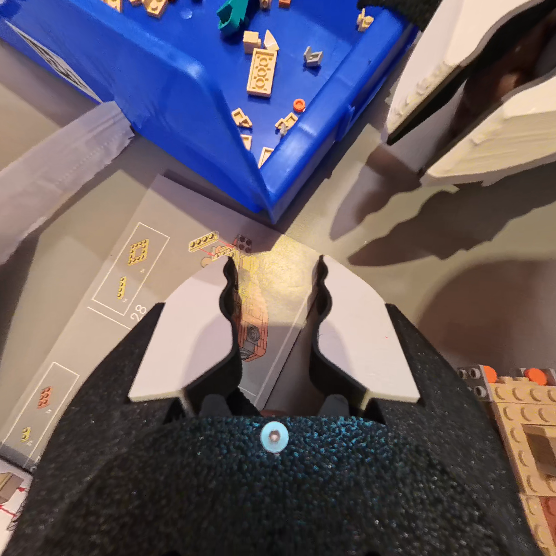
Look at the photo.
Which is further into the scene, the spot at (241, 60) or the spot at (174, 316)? the spot at (241, 60)
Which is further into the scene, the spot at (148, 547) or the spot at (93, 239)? the spot at (93, 239)
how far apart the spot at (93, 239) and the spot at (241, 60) 16.0 centimetres
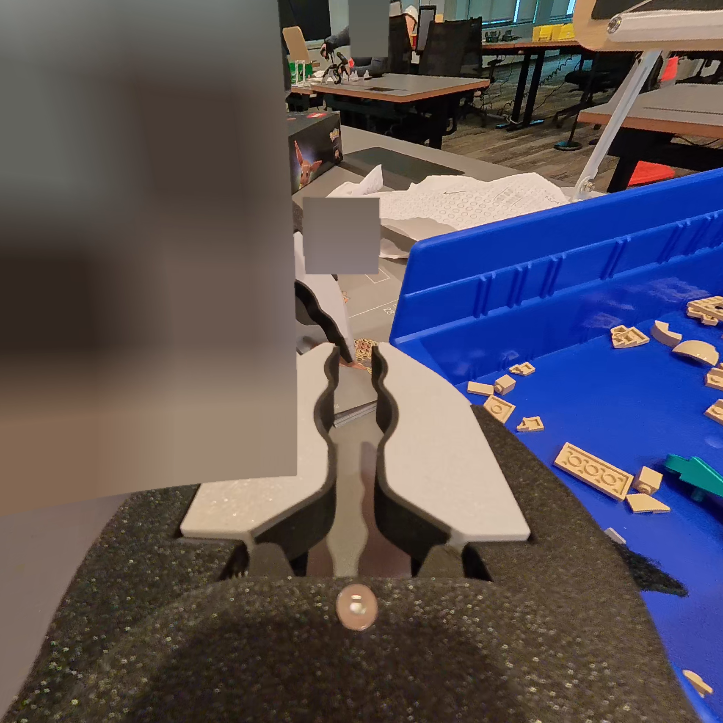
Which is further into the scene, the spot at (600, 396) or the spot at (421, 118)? the spot at (421, 118)
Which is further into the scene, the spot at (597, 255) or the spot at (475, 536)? the spot at (597, 255)
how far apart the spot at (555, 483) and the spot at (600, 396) 17.8 centimetres
